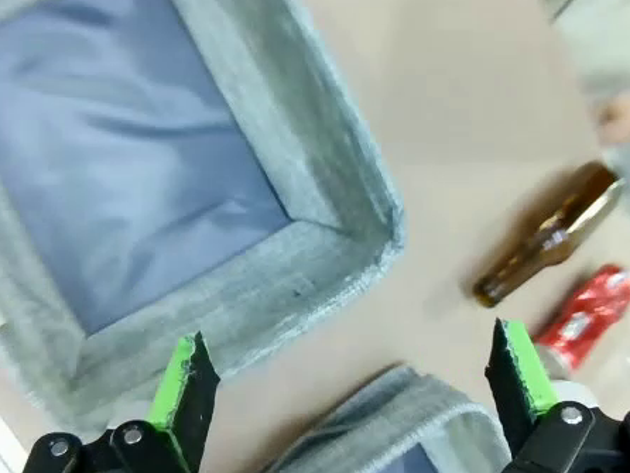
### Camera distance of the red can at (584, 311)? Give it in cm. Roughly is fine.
~43cm.

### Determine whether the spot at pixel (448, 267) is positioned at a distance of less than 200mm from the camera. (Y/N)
N.

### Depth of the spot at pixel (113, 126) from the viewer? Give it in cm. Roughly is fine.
~31cm.

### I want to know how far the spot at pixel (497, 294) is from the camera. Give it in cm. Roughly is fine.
~40cm.

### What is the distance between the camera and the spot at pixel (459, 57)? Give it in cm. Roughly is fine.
~42cm.

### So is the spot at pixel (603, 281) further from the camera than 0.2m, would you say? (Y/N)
Y.

